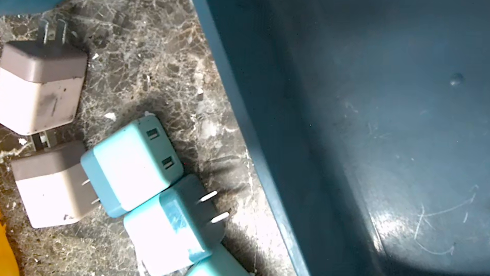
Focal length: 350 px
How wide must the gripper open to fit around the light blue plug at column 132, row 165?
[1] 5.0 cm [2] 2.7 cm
[1]
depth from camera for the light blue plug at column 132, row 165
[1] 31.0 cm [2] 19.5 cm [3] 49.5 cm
[2]
